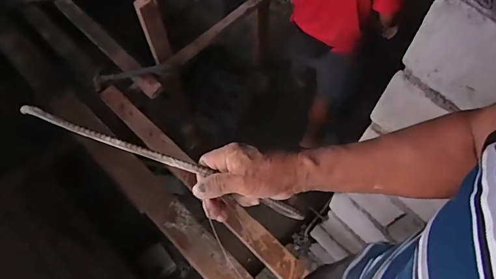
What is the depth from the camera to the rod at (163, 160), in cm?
49.4
